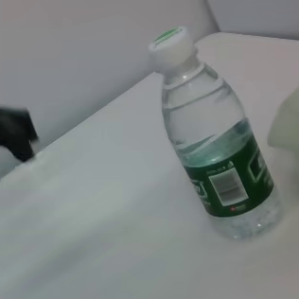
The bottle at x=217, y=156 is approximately 5.9 cm in width.
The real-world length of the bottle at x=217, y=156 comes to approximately 17.9 cm.
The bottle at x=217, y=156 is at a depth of 43.9 cm.
